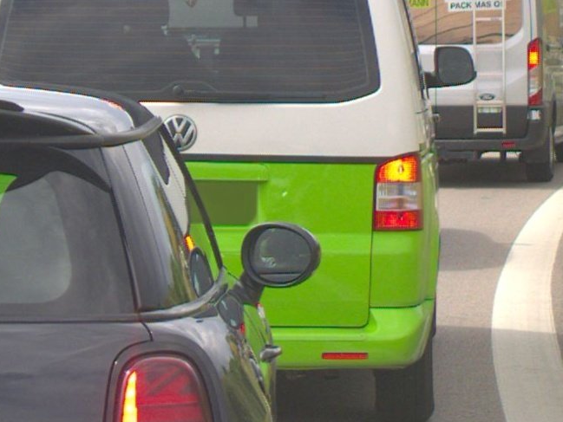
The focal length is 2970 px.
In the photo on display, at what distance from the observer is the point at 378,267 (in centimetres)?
1075

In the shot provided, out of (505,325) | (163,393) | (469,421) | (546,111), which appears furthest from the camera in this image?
(546,111)

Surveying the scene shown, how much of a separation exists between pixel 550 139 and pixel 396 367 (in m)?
17.3

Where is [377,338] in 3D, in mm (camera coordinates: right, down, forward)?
(347, 457, 10867)

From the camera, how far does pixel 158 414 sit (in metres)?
5.38

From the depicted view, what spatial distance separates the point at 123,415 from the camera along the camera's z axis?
526 cm

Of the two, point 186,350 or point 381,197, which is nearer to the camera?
point 186,350

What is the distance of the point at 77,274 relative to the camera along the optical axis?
5.30 m

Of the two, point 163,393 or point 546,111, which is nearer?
point 163,393

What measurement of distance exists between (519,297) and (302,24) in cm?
649

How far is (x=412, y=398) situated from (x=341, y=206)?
35.4 inches

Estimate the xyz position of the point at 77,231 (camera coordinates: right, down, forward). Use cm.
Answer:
(-36, 4, 533)

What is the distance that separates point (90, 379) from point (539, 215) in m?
19.2

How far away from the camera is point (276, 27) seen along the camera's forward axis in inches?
424

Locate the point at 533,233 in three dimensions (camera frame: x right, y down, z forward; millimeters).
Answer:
(1867, 162, 22383)

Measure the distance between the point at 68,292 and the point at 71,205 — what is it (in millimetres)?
160

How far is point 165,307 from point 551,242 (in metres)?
16.3

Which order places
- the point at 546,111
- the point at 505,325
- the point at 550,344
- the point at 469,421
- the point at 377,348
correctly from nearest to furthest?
the point at 377,348, the point at 469,421, the point at 550,344, the point at 505,325, the point at 546,111

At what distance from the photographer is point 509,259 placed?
1991 centimetres

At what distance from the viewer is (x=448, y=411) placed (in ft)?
37.7

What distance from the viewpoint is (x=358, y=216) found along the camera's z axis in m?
10.8

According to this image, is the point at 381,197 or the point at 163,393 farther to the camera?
the point at 381,197

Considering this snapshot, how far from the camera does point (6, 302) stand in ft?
17.4
